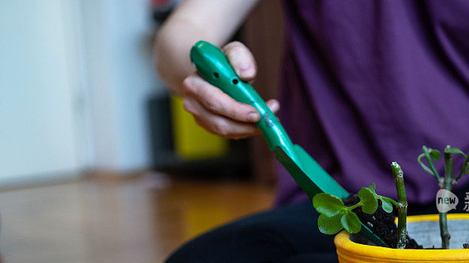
Between the green trowel and the pot rim, the one closer to the camera is the pot rim.
